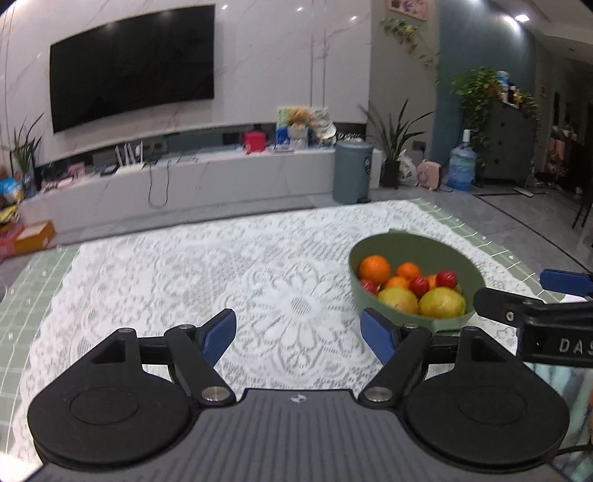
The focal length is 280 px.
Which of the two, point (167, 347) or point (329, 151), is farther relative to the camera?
point (329, 151)

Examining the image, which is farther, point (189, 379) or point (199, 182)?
point (199, 182)

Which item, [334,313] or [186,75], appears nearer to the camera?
[334,313]

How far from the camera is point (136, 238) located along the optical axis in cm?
56.4

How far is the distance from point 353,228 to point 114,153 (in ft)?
5.981

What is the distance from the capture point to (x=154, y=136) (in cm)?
164.0

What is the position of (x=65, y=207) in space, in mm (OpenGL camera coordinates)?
(-1603, 279, -1393)

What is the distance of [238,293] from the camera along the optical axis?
0.422m

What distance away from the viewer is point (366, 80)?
6.192 feet

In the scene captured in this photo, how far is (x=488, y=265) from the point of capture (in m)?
0.488

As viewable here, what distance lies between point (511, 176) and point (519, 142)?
446 mm

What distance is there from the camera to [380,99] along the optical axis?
6.525ft

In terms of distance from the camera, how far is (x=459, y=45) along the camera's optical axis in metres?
1.836

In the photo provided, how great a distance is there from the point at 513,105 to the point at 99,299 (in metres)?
3.621

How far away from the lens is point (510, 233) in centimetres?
157.4

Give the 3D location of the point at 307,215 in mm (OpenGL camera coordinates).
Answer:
(25, 78, -671)

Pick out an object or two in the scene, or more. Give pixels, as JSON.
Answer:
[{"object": "lace tablecloth", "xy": [178, 274]}]
